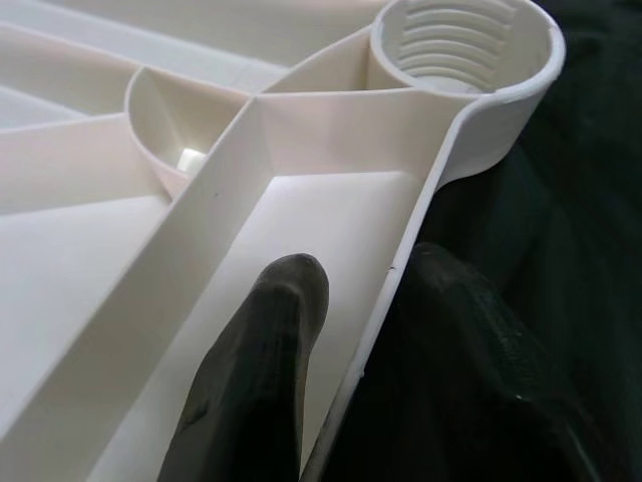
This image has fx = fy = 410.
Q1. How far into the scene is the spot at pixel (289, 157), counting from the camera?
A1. 6.0 inches

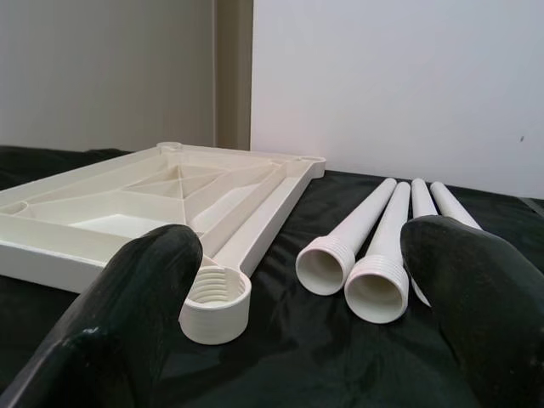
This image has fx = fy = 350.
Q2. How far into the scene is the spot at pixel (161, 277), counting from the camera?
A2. 2.9 inches

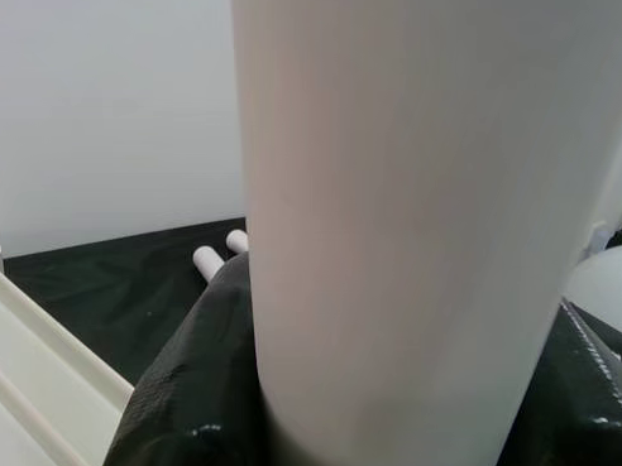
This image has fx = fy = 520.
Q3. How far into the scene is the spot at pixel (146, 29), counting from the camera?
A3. 18.2 inches

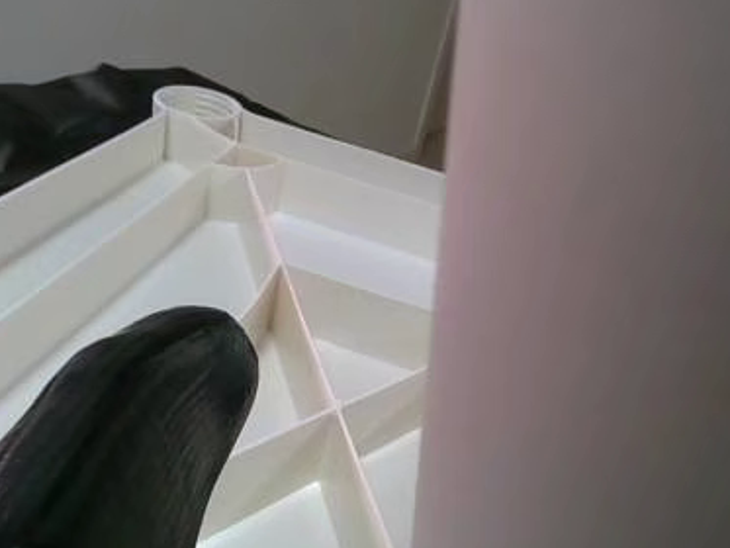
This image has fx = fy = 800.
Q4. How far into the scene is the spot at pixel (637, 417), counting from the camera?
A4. 2.0 inches

